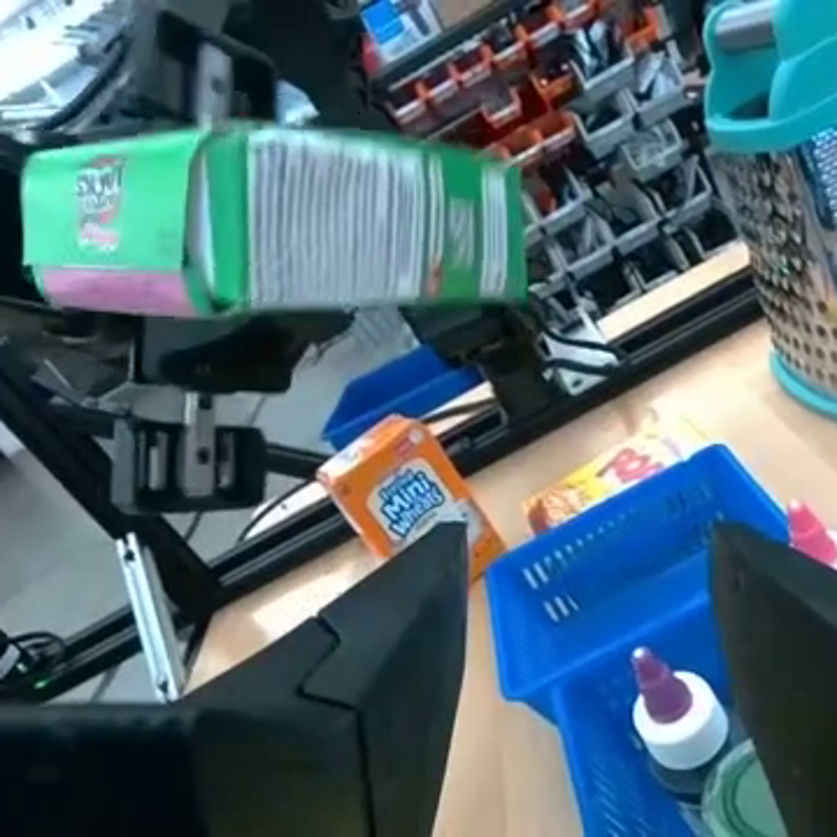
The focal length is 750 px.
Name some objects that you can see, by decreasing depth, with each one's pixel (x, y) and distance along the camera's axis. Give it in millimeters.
1. orange storage bin: [521, 147]; 2114 mm
2. orange storage bin: [556, 131]; 2100 mm
3. orange storage bin: [498, 115]; 2097 mm
4. orange storage bin: [552, 89]; 2059 mm
5. orange storage bin: [475, 66]; 2047 mm
6. orange storage bin: [508, 45]; 2037 mm
7. orange storage bin: [645, 33]; 2033 mm
8. orange snack box: [396, 482]; 496 mm
9. orange snack box: [661, 442]; 481 mm
10. blue plastic bin: [577, 591]; 438 mm
11. white bottle: [682, 724]; 233 mm

